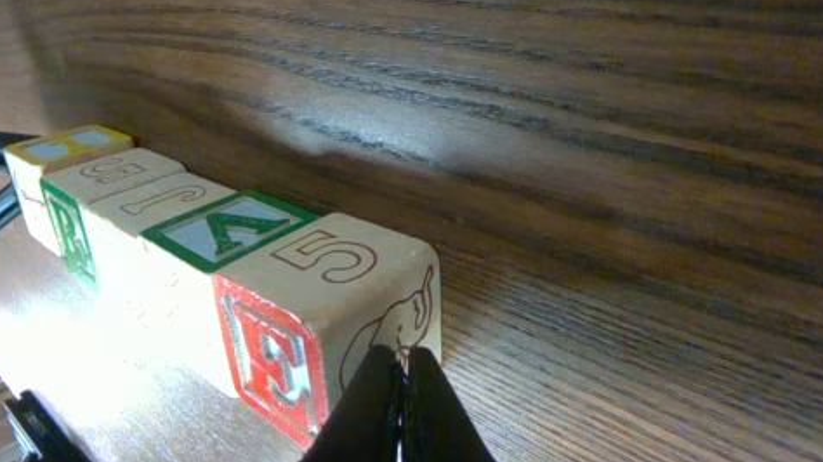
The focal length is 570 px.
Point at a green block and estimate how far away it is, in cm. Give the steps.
Location: (63, 209)
Endpoints: (56, 186), (87, 282)
Apparent size = √((87 − 56)² + (282 − 186)²) = 101 px
True size ≈ 2.8 cm
Depth = focal length × true size ÷ apparent size = 570 × 2.8 ÷ 101 = 15.8 cm
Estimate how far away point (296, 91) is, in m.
0.119
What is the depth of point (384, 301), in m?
0.097
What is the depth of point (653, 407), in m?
0.085
